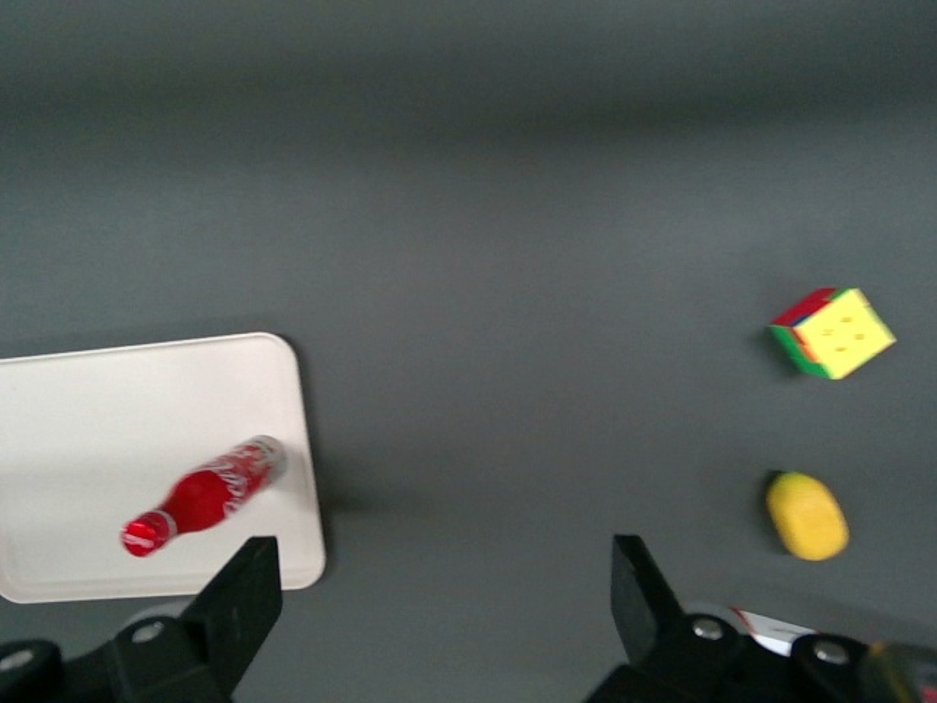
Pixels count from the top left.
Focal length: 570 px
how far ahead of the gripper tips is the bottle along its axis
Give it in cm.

Looks like 26.9 cm.

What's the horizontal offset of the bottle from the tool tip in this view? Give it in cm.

About 19.4 cm to the left.

